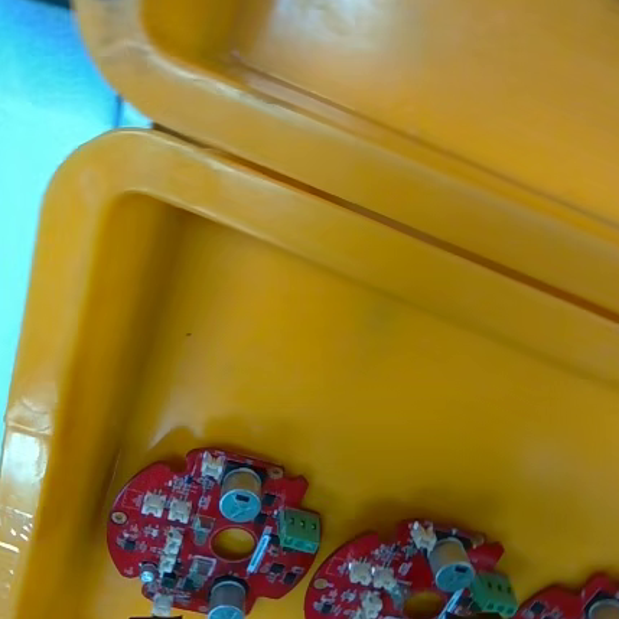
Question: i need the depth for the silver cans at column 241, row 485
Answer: Maybe 22 cm.

